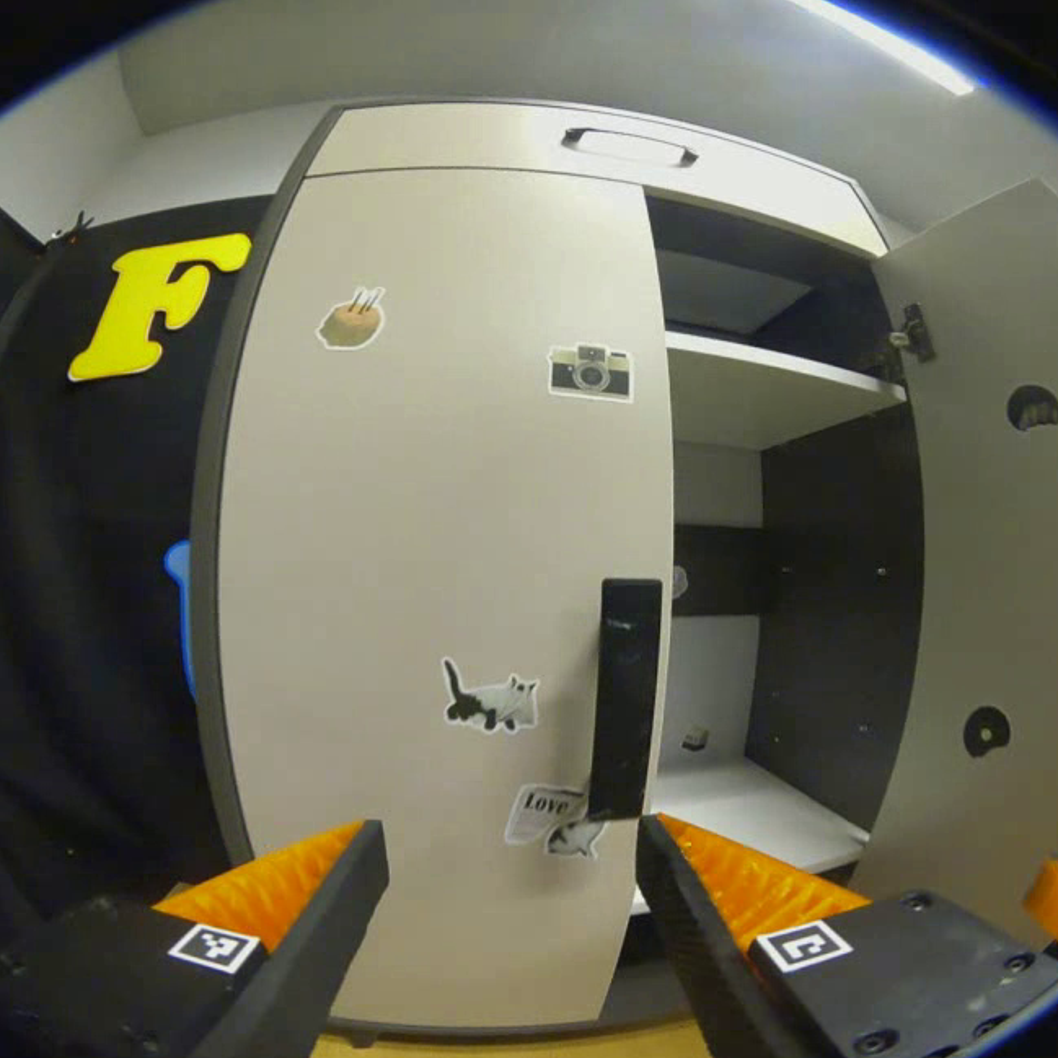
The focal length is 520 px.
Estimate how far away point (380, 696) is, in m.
0.271
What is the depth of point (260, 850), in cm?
27.1
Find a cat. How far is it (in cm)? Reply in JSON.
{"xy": [489, 706], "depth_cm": 27.5}
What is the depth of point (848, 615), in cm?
43.8
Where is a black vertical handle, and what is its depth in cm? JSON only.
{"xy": [628, 649], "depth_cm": 24.4}
